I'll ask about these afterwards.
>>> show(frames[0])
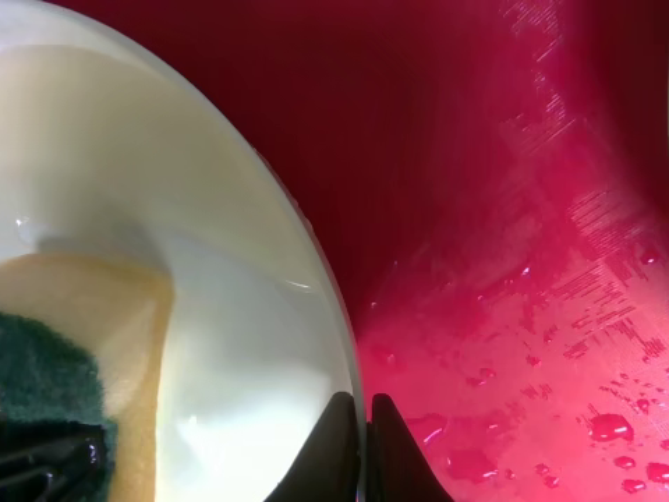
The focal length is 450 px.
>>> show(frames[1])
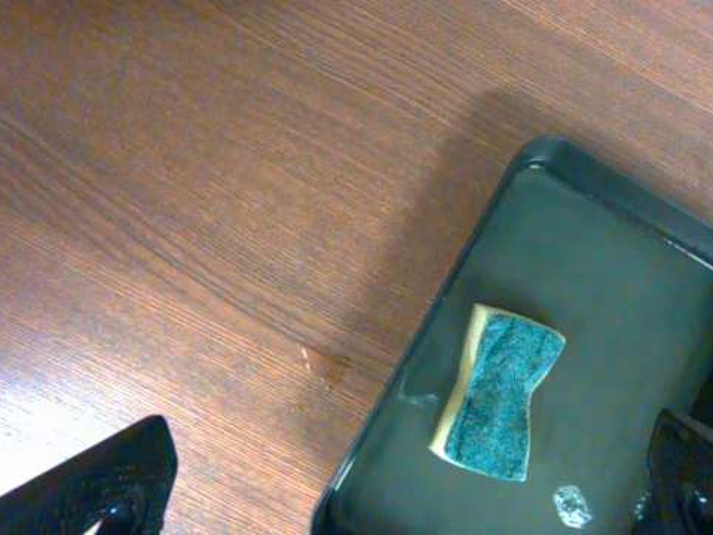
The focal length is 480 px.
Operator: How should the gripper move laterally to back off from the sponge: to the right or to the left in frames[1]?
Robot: left
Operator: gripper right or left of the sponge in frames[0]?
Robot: right
